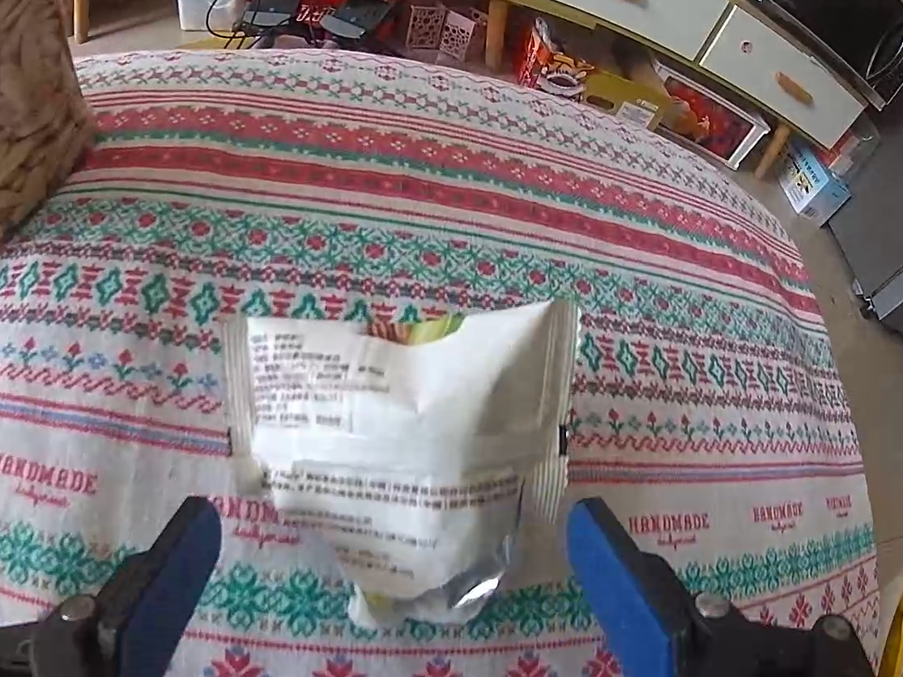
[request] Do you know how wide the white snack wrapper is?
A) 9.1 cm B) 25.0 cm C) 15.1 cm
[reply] A) 9.1 cm
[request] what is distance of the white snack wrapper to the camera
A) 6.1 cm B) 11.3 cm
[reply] B) 11.3 cm
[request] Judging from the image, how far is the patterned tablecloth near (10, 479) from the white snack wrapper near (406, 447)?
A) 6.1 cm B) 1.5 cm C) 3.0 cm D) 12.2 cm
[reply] D) 12.2 cm
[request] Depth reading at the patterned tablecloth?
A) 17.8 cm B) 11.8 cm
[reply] B) 11.8 cm
